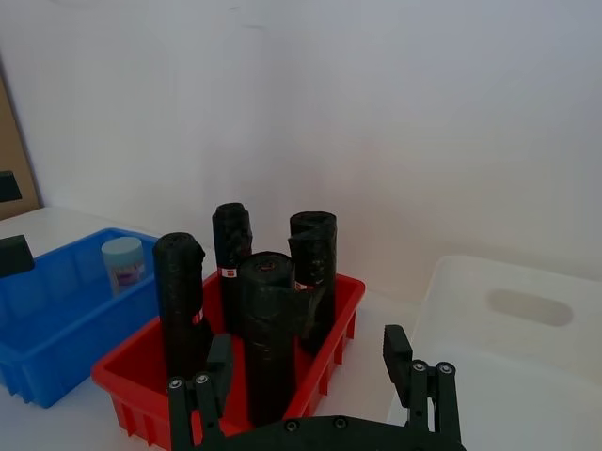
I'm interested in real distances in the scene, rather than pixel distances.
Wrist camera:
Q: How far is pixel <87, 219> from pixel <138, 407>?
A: 23.5in.
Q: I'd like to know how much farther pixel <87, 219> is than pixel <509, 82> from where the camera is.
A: 14.9in.
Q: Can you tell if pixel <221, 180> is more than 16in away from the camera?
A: Yes.
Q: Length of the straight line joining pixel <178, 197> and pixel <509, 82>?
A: 20.5in.
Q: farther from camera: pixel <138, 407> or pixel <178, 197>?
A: Pixel <178, 197>.
